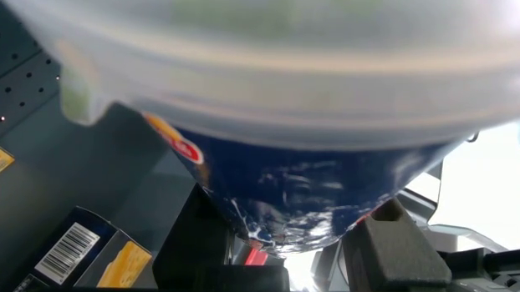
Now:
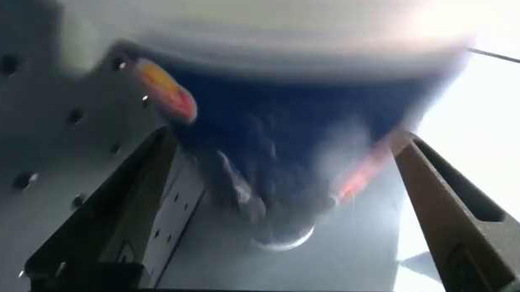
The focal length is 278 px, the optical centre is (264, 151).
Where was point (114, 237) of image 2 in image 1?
on the gripper
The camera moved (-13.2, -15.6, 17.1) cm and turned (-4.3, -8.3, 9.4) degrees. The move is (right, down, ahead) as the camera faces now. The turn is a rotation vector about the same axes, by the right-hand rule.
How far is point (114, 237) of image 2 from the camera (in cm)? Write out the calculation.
Same point in image 1: it moves with the camera, so can't triangulate
Depth ≈ 7.2 cm
